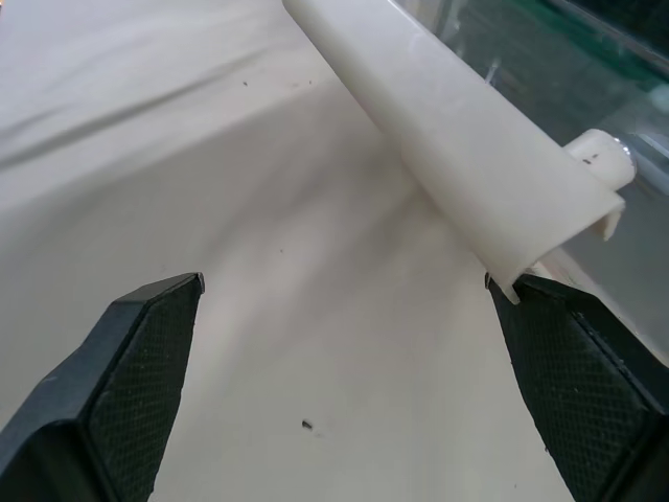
Q1. The surface at (310,301) is it farther from camera than the surface at (457,189)? Return JSON.
A1. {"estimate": true}

Q2. how far is the surface at (453,178) from the surface at (287,201) in real life
I need it in mm. No need to be exact. Return JSON.
A2. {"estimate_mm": 124}

Q3. Estimate depth: the surface at (287,201). I need it in mm. No need to be exact. Return JSON.
A3. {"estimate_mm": 204}

Q4. farther from camera: the surface at (465,87) than the surface at (346,250)? Return JSON.
A4. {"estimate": false}

Q5. Need to know the nearer one: the surface at (76,360) or the surface at (453,178). Return JSON.
A5. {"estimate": "surface at (76,360)"}

Q6. How far is the surface at (310,301) located from the surface at (76,360)? I need it in mm. No need to be exact. Return JSON.
A6. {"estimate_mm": 112}

